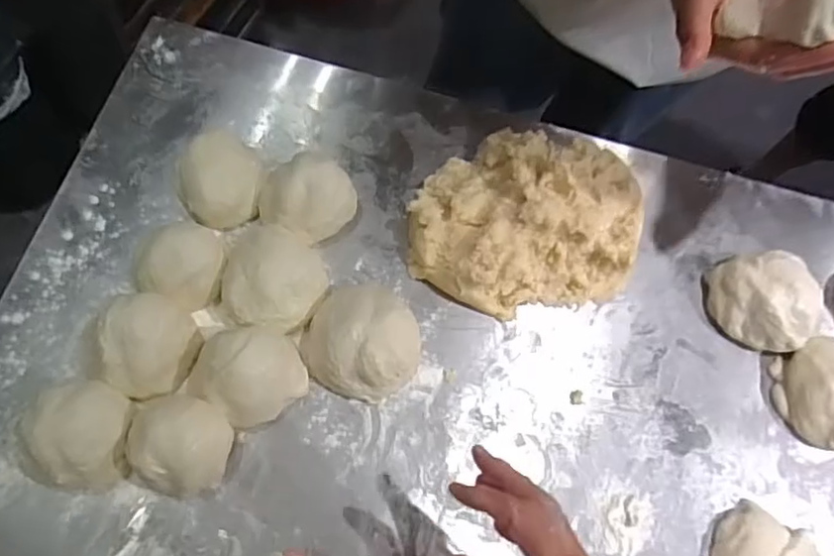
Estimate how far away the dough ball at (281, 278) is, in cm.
57.9
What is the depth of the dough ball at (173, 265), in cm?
57.8
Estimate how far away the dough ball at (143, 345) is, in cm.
54.7
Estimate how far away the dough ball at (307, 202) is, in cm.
60.5
